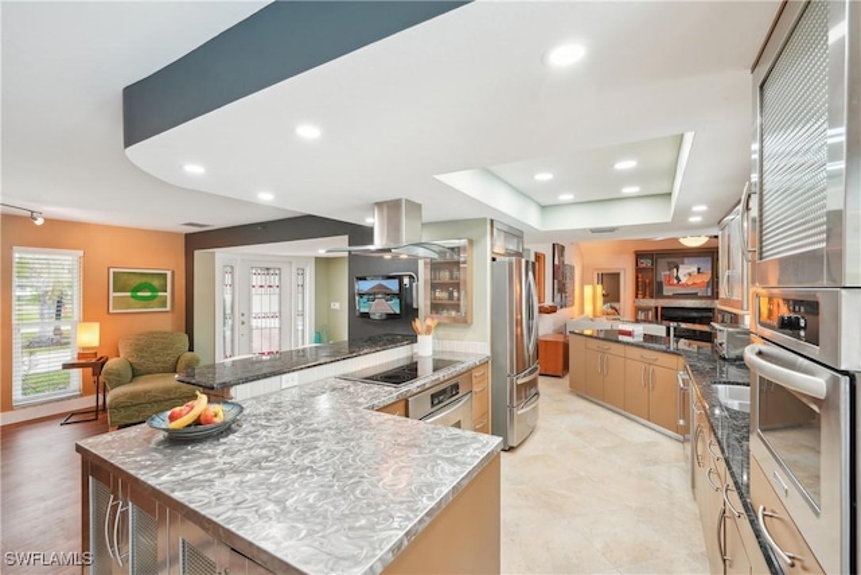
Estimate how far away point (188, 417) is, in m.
1.591
